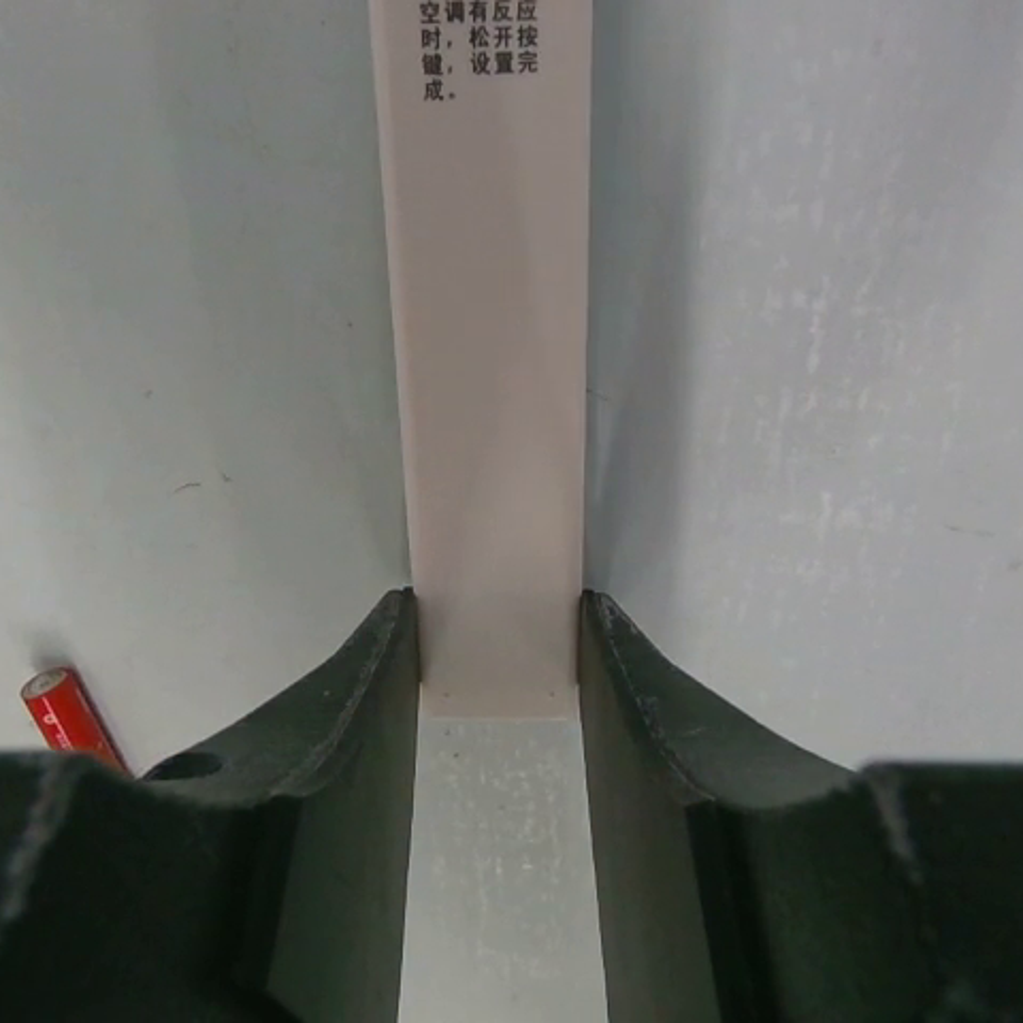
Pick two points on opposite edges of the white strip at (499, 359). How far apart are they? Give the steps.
Actual span ≈ 2.8 cm
Edge pixels: (397, 359), (585, 359)
Span in the image = 585 - 397 = 188 px
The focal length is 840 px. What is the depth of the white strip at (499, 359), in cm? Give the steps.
Distance from the camera = focal length × actual span / span in the image = 840 × 2.8 / 188 = 12.5 cm
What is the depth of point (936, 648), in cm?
14.8
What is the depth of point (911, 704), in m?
0.154
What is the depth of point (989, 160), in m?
0.112
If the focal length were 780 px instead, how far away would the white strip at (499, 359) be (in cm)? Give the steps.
Distance from the camera = focal length × actual span / span in the image = 780 × 2.8 / 188 = 11.6 cm
